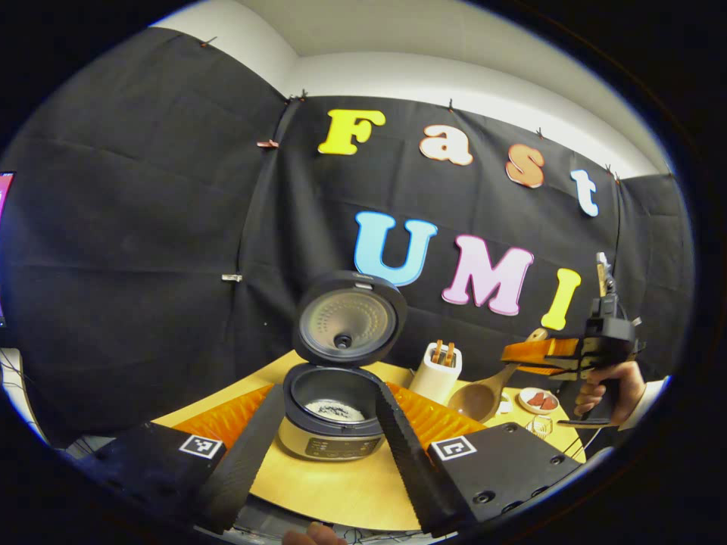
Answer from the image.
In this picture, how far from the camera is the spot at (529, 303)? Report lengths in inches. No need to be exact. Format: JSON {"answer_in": 35}
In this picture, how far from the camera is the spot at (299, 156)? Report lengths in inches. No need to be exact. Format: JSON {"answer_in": 42}
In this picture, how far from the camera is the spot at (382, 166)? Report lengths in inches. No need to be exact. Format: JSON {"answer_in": 40}
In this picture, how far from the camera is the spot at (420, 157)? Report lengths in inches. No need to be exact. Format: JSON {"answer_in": 38}
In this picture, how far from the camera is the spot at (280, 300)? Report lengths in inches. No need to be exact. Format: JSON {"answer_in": 43}
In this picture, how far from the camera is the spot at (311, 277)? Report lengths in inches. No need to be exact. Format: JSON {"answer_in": 42}
